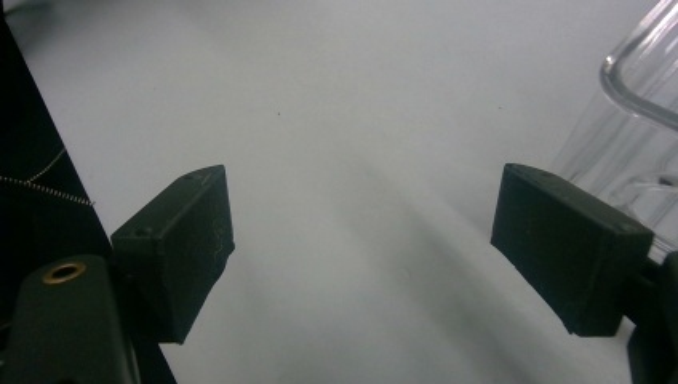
Query: Estimate the depth separation of the point at (29,239) relative to the point at (643,349).
1: 82.1 cm 2: 45.8 cm 3: 25.5 cm 4: 14.2 cm
Result: 4: 14.2 cm
Query: Which has more distance from the camera: the point at (395,348) or the point at (539,58)?
1: the point at (395,348) 2: the point at (539,58)
Result: 2: the point at (539,58)
Query: Is it the point at (386,68) or the point at (600,271) that's closer to the camera?
1: the point at (386,68) 2: the point at (600,271)
Result: 2: the point at (600,271)
Query: how about the point at (478,36), is it farther than 9 cm from the camera
1: No 2: Yes
Result: 2: Yes
Query: Distance of the point at (539,58) relative to the point at (643,349)?
1: 14.6 cm 2: 88.4 cm 3: 48.5 cm 4: 26.6 cm
Result: 1: 14.6 cm
